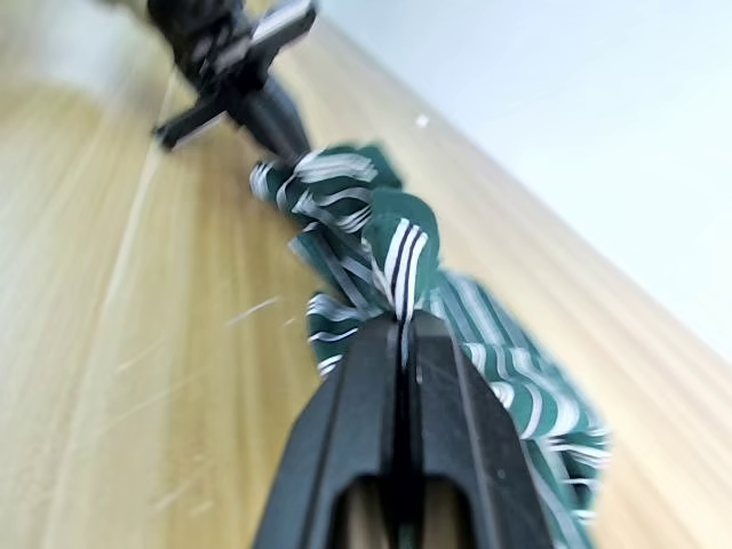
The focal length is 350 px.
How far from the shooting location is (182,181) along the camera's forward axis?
0.230 m

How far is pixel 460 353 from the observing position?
0.073m

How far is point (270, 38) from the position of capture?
0.226 meters

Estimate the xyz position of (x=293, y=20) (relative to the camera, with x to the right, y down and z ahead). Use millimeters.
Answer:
(-53, -178, 226)

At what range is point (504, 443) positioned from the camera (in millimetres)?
61

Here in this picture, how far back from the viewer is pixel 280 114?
241 mm

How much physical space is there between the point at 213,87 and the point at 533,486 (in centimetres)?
27.9

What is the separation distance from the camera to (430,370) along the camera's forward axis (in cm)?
6.7

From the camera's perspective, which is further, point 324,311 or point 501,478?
point 324,311

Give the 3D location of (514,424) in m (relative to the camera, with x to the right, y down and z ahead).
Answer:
(0.025, 0.024, 0.063)

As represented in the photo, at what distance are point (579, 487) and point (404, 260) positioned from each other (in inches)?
6.93

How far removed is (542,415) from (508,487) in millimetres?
162

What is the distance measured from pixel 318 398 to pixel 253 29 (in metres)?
0.257

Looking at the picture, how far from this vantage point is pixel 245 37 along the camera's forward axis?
0.735 ft

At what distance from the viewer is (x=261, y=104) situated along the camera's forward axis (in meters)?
0.237

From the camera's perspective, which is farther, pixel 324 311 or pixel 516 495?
pixel 324 311

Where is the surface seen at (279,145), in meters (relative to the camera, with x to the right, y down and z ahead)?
(-0.066, -0.104, 0.243)

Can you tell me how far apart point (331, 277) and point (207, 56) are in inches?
6.51

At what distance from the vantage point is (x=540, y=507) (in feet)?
0.175

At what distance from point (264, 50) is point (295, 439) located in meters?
0.256
